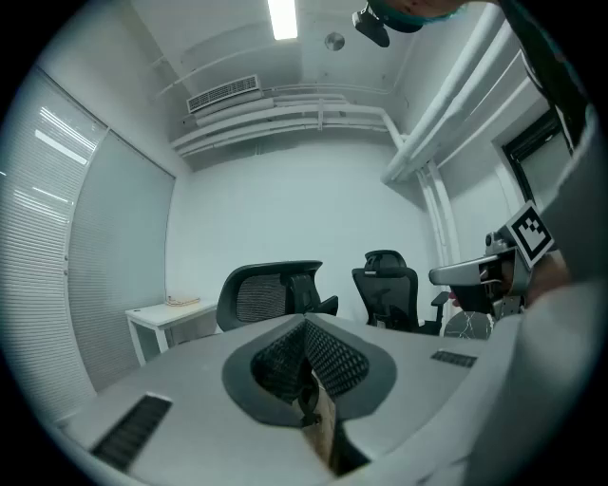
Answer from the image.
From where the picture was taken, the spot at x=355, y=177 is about 1600 mm away.
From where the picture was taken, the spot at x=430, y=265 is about 1370 mm away.
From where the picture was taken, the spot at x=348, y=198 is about 1561 mm away.
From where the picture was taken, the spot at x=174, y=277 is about 1361 mm away.
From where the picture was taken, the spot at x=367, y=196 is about 1552 mm away.
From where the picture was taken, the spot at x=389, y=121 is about 1166 mm away.
